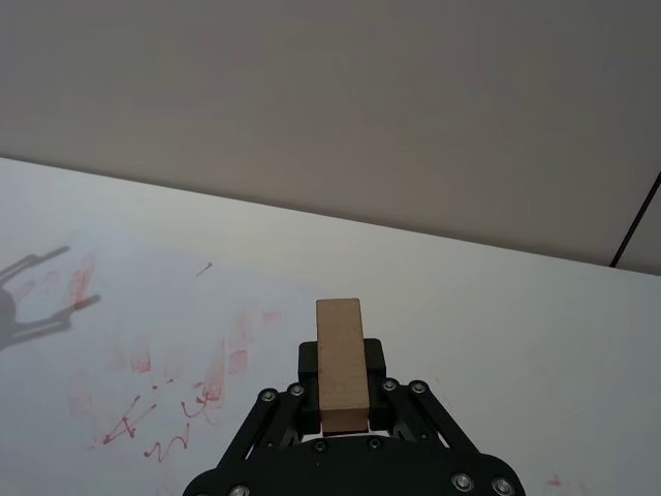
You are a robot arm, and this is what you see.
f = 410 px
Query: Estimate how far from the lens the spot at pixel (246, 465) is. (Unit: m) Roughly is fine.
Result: 0.10 metres
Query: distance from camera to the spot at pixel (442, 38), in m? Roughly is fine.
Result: 0.30 metres
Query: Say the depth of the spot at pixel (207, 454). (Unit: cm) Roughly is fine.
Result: 24 centimetres
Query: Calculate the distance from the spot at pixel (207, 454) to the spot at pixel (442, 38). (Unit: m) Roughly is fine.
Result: 0.33 metres
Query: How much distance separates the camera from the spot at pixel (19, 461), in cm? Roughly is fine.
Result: 24 centimetres
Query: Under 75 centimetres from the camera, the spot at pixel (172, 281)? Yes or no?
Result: yes
